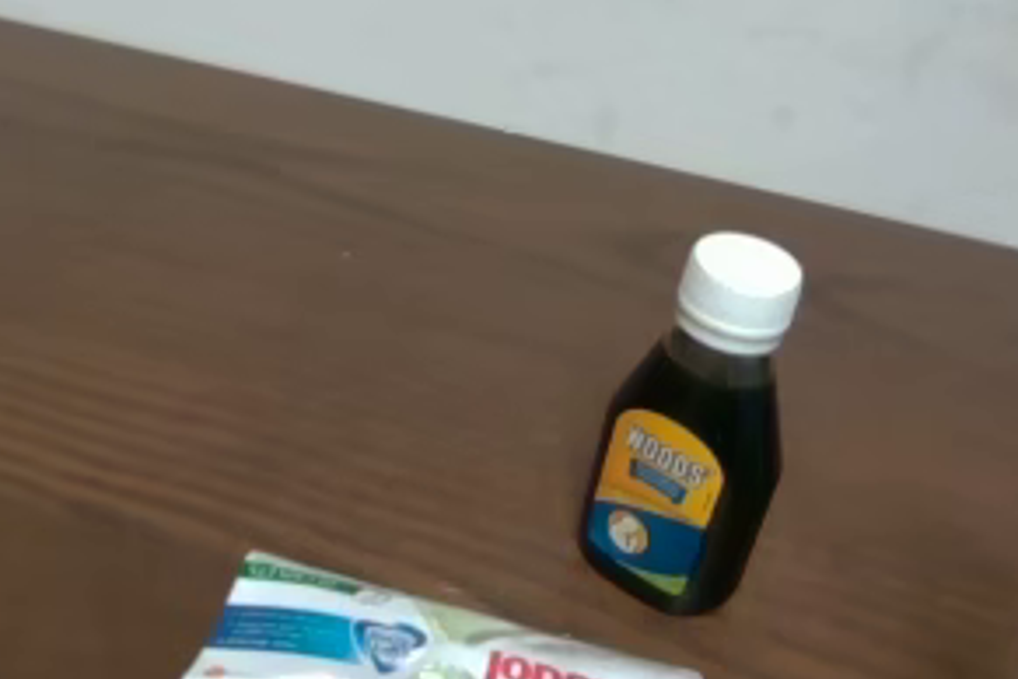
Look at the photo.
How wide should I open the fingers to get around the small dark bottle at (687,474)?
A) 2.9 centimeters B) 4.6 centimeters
B)
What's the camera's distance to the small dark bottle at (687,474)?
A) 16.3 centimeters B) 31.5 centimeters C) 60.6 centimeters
B)
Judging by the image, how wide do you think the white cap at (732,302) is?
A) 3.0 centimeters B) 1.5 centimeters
A)
